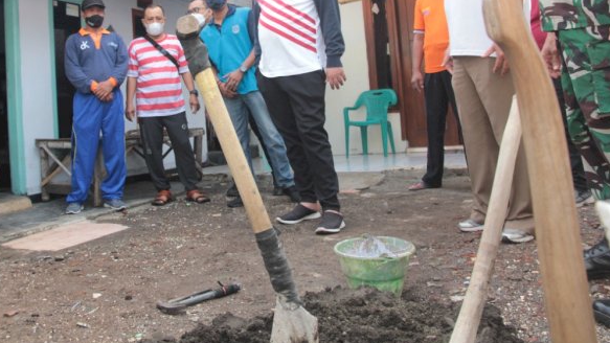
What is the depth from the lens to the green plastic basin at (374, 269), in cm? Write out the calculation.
Edges: (333, 249), (415, 249)
Real size across the view ≈ 33.9 cm
Size in the image = 415 - 333 = 82 px
Focal length ≈ 530 px
Distance = focal length · real size / size in the image = 530 · 33.9 / 82 = 219.1 cm
